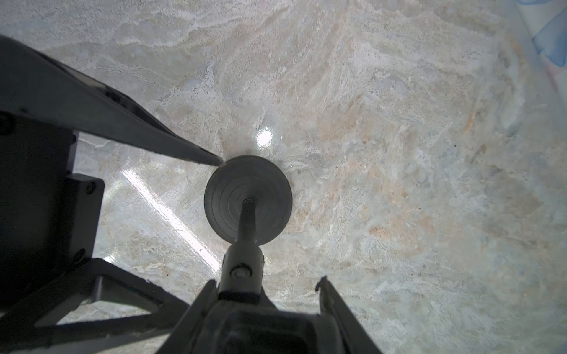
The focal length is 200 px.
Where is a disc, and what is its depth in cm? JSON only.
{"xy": [249, 177], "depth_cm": 24.8}
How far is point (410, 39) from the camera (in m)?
0.25
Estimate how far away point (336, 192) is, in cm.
27.4
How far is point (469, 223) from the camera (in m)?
0.30
